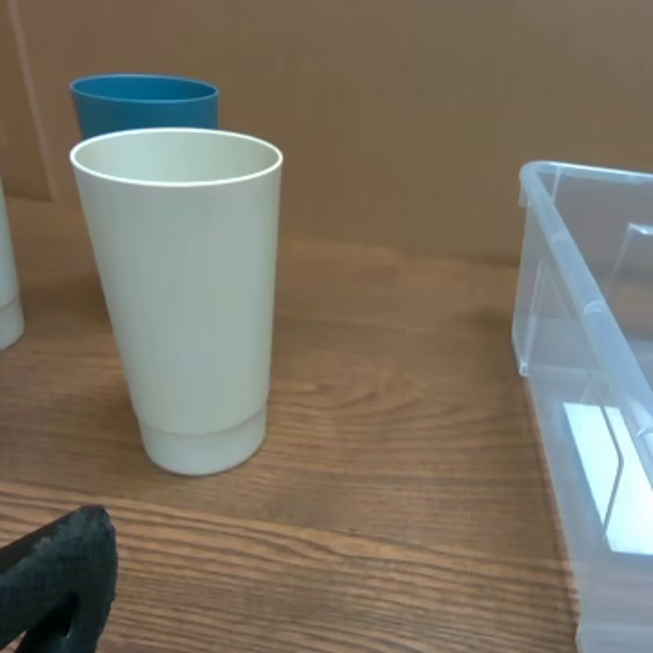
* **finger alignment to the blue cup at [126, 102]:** 0.17 m to the left, 0.04 m up
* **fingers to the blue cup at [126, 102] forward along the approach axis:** 0.30 m
